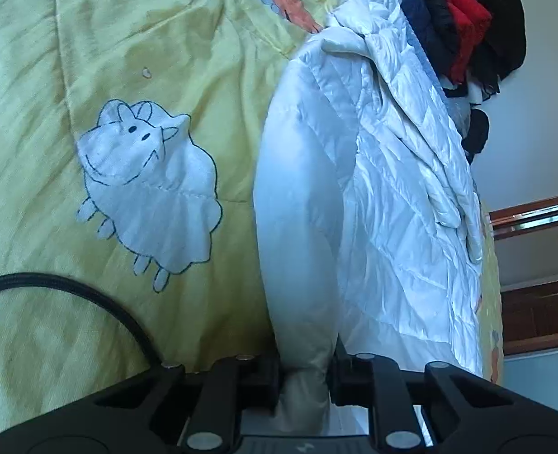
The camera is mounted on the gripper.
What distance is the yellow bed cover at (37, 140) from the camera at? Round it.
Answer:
Maybe 9 centimeters.
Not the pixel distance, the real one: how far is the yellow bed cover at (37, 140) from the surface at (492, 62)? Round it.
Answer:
Best guess: 205 centimeters.
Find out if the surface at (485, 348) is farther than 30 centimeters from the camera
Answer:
yep
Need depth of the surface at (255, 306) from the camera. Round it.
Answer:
15 centimeters from the camera.
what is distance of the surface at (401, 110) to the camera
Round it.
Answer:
Approximately 33 centimeters.
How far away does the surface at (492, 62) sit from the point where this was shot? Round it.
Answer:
145 centimeters.
